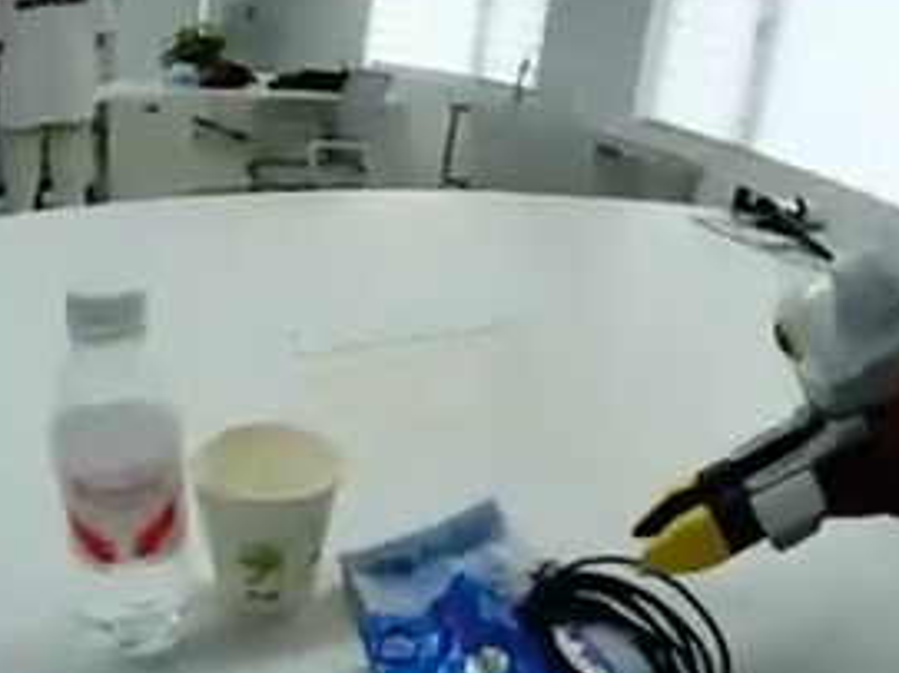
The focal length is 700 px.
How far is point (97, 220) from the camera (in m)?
0.924
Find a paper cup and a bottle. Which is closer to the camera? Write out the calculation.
Paper cup: pixel (263, 479), depth ≈ 32.7 cm
Bottle: pixel (114, 416), depth ≈ 25.0 cm
Compare the depths: 25.0 < 32.7
Closer: bottle
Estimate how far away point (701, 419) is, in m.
0.618
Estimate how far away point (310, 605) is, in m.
0.359
